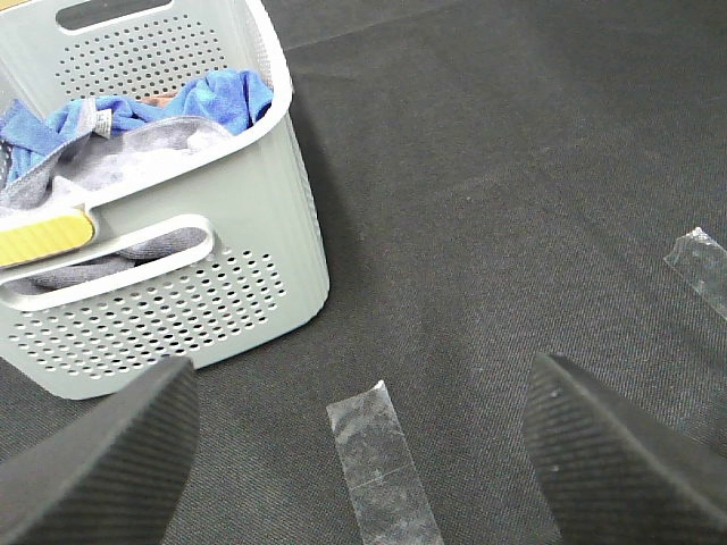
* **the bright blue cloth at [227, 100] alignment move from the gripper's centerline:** Left by 4.6 inches and up by 0.6 inches.
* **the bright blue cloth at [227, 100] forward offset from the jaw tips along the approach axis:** 16.9 inches.
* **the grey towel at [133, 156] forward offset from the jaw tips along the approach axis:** 14.5 inches.
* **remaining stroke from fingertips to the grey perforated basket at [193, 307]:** 9.3 inches.
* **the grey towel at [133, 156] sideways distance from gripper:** Left by 7.3 inches.
